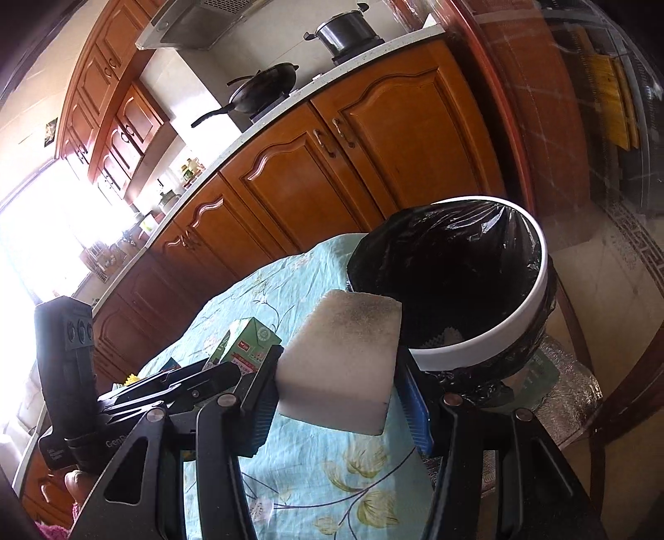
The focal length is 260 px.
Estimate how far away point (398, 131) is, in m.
0.65
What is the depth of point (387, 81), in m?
0.54
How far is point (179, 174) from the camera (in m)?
1.47
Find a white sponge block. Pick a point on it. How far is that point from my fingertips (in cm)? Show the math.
Where the fingertips would meet: pixel (339, 355), depth: about 12.9 cm
White sponge block: pixel (342, 362), depth: about 10.1 cm
Forward = object depth - fingertip depth = 10.1 - 12.9 = -2.8 cm
Right of the fingertips: about 0.1 cm
Down from the fingertips: about -0.5 cm
Straight-line distance = sqrt(forward^2 + right^2 + down^2) = sqrt((-2.8)^2 + 0.1^2 + (-0.5)^2) = 2.8 cm
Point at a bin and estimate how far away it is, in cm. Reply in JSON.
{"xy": [498, 345], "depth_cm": 14.7}
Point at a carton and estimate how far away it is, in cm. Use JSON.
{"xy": [249, 343], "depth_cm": 17.9}
